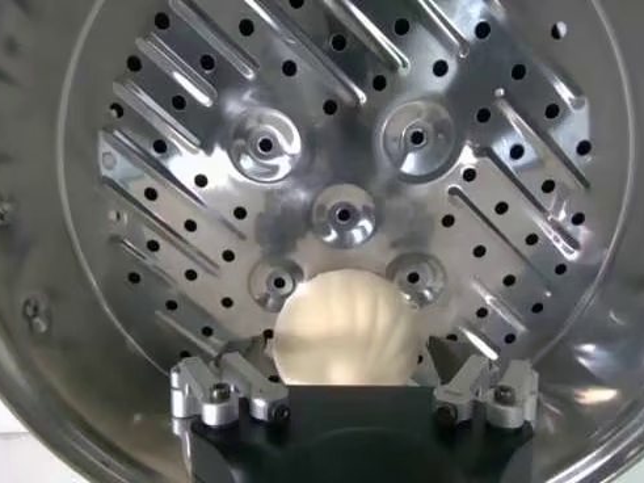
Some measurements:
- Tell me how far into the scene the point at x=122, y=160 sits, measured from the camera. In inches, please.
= 8.4
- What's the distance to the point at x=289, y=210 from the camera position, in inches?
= 8.7
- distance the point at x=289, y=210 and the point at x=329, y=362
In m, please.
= 0.084
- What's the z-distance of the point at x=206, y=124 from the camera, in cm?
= 20.6
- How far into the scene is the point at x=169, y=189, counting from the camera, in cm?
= 21.8
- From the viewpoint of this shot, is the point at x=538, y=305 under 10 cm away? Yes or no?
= no
